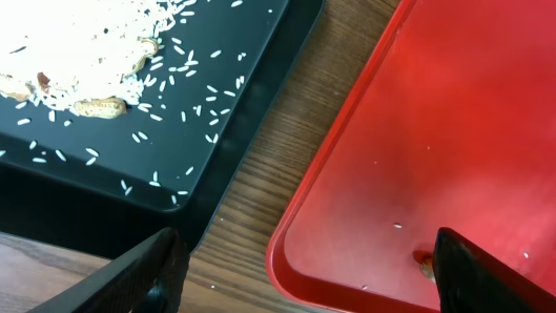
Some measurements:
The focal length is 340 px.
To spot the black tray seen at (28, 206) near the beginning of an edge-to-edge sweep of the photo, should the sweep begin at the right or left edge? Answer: left
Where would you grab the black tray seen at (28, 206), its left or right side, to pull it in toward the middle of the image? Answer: right
